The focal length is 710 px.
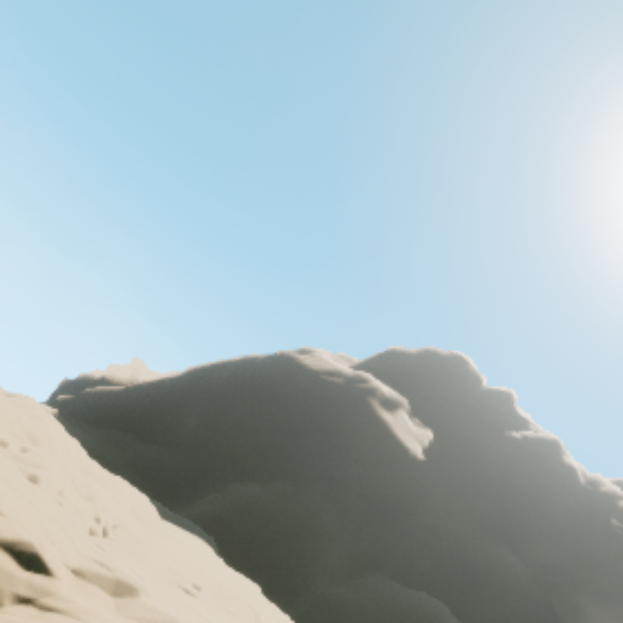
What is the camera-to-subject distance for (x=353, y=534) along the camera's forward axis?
41.5m

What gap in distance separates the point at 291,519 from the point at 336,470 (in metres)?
7.92

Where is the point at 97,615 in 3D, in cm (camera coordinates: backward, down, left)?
(-1173, 532, 370)

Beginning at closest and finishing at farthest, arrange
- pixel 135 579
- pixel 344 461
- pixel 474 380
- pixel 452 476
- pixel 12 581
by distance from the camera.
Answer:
1. pixel 12 581
2. pixel 135 579
3. pixel 344 461
4. pixel 452 476
5. pixel 474 380

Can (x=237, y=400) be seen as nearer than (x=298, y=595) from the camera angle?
No

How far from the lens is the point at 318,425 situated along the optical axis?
44952 mm

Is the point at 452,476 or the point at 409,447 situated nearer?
the point at 409,447

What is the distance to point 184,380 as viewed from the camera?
169ft

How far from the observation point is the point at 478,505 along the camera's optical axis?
51.6m

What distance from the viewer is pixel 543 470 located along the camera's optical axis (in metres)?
56.3

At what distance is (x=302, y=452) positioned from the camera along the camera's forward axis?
45.1 m

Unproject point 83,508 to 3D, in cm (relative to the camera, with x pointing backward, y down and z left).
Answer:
(-1767, 512, 577)

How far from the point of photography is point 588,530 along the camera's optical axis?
169 feet

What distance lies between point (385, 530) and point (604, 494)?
2215 centimetres

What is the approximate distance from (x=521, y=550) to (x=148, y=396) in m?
29.4

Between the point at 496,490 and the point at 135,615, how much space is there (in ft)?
151

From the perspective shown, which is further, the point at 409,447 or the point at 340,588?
the point at 409,447

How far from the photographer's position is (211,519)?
36804 millimetres

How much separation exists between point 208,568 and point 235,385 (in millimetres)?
25971

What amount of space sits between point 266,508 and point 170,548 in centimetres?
1489

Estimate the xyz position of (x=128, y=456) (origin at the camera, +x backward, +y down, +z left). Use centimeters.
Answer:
(-4282, 917, 1110)

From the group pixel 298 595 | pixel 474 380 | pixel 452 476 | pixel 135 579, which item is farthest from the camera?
pixel 474 380

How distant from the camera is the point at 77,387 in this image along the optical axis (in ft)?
246
